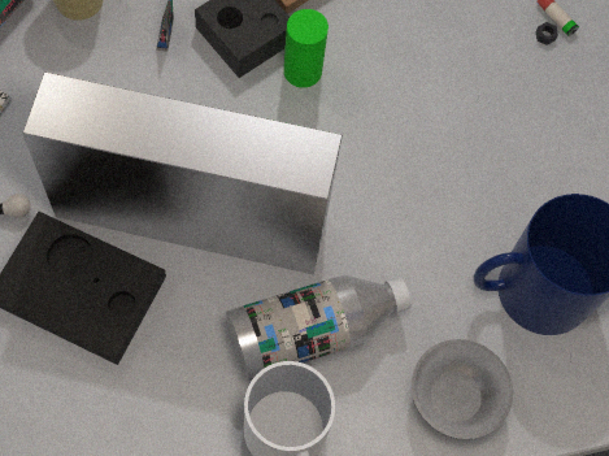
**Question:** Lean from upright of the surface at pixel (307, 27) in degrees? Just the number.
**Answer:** 90

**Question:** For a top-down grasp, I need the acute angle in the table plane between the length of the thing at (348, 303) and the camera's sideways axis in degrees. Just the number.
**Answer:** 19

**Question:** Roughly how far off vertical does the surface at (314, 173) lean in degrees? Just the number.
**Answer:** 90

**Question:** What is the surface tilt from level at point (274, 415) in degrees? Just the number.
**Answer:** 0

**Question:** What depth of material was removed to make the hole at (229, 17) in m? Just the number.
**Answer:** 0.032

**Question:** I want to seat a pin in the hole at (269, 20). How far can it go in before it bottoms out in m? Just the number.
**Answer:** 0.004

